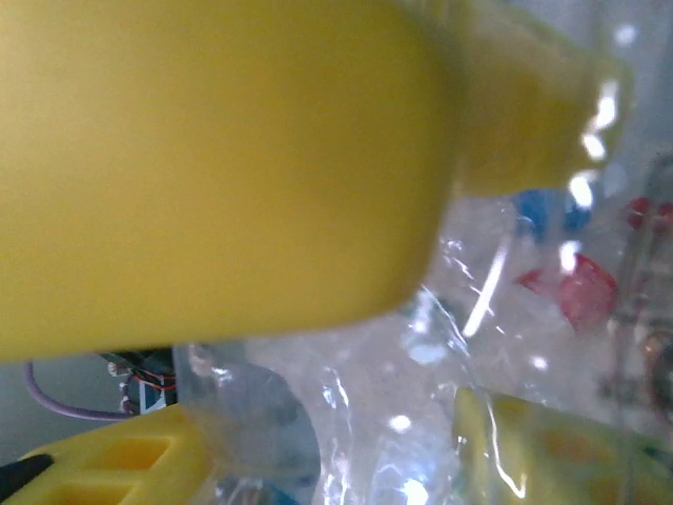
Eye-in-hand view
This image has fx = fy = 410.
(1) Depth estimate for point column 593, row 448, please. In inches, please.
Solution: 3 inches
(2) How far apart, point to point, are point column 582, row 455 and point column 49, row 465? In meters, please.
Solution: 0.08 meters
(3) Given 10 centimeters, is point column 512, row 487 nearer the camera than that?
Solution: Yes
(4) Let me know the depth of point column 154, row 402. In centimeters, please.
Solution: 51 centimeters
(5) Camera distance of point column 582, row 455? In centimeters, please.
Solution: 7 centimeters
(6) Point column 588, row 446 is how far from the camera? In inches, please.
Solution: 3 inches
